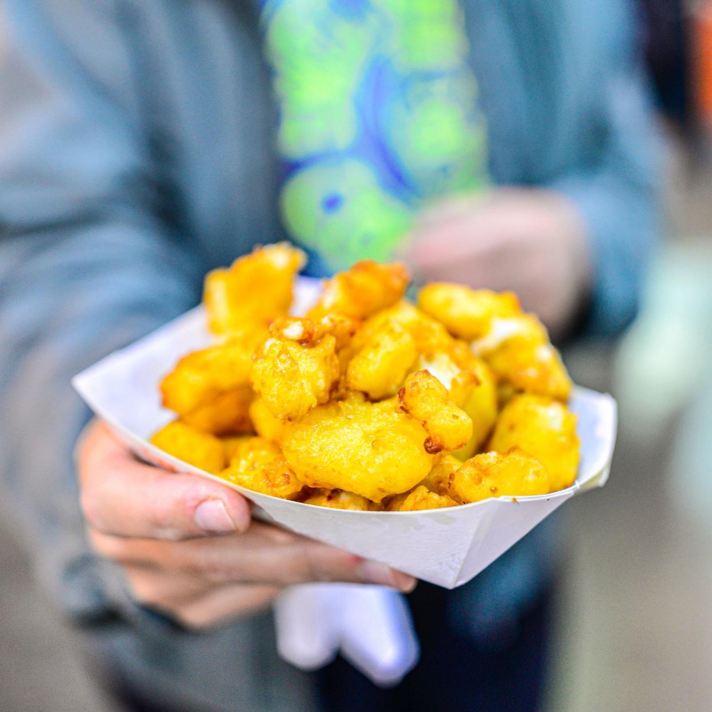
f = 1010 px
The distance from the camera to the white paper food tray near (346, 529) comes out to 0.29 m.
